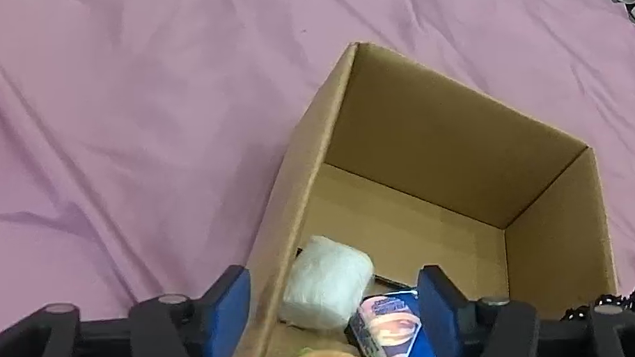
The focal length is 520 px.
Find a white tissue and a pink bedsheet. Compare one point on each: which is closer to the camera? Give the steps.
White tissue: pixel (332, 274), depth ≈ 23.2 cm
Pink bedsheet: pixel (69, 127), depth ≈ 26.7 cm
Compare the depths: 23.2 < 26.7
Closer: white tissue
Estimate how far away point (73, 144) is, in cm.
26.2
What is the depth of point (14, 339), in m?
0.076
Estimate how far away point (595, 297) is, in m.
0.216
